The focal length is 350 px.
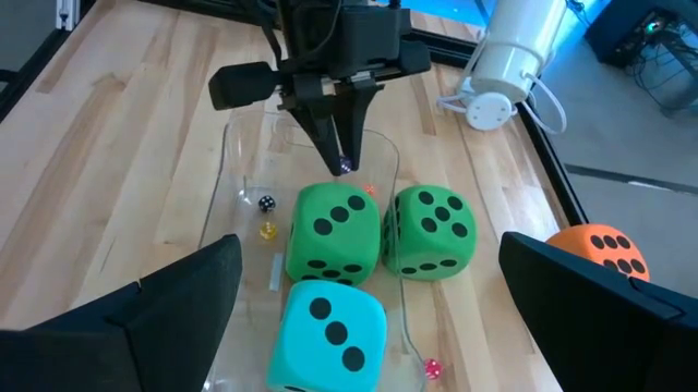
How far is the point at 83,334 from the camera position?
51 mm

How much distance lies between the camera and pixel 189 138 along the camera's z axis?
0.434m

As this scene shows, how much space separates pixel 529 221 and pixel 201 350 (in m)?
0.502

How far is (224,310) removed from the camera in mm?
93

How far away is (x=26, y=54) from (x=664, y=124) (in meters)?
3.689

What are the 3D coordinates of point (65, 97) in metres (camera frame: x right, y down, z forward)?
(-0.338, -0.119, 0.425)

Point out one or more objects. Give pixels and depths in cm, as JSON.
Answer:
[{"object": "tiny blue die", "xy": [344, 164], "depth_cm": 31.8}]

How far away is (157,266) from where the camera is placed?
1.112 ft

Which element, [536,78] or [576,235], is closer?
[576,235]

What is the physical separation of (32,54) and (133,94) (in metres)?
0.137

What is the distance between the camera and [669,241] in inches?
76.59

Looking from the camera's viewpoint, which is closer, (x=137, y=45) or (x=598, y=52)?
(x=137, y=45)

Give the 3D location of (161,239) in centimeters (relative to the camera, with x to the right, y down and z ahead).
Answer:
(-18.5, 4.3, 35.5)

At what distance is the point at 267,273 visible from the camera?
36.1 centimetres

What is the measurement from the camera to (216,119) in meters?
0.463

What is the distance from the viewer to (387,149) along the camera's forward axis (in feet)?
1.670

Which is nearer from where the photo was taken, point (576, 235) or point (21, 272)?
point (21, 272)

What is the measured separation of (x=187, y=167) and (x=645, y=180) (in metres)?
2.767
